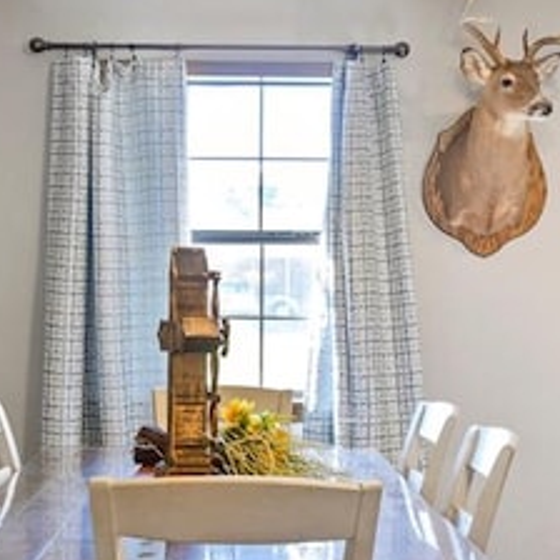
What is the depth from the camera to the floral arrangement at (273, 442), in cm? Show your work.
Edges: (222, 462), (317, 463)
Real size parallel to the image plane ~ 21.1 cm
Size in pixels = sqrt((317 - 222)**2 + (463 - 462)**2) = 95 px
Focal length ~ 1200 px
Distance = focal length * real size / size in pixels = 1200 * 21.1 / 95 = 266.5 cm
